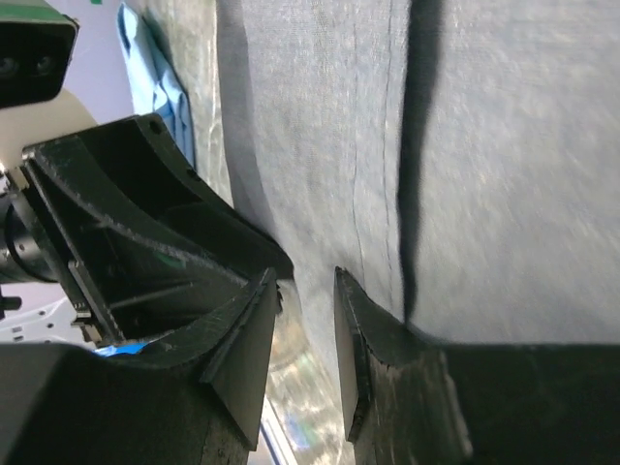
Compute the distance between the fingertips and the grey cloth at (x=507, y=199). Give it in centimeters. Just the number.
Answer: 8.3
